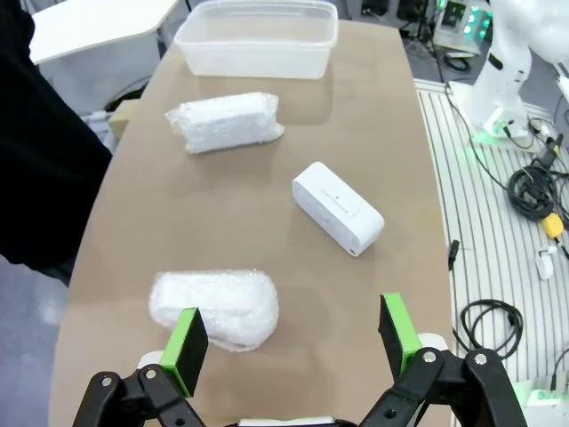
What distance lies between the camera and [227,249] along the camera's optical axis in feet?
1.54

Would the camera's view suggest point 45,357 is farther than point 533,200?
Yes

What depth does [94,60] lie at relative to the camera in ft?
6.96

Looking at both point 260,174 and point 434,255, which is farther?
point 260,174

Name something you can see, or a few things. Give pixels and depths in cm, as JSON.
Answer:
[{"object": "clock", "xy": [338, 205], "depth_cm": 42.0}]

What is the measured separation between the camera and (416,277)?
0.45 metres

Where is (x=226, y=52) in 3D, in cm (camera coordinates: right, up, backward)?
(-12.3, 32.4, -56.8)

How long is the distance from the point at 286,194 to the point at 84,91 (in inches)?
90.65

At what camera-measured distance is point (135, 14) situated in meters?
0.82

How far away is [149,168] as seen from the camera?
1.764 ft

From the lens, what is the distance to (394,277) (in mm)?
448

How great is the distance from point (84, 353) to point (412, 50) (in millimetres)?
2621

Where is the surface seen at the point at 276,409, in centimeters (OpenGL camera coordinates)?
(-1.6, -24.6, -36.8)

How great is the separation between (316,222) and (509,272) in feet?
1.51

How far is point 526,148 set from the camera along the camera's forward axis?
2.317 ft

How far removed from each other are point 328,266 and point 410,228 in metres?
0.15

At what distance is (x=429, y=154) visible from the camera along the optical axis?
1.802 feet

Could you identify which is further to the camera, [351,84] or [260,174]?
[351,84]
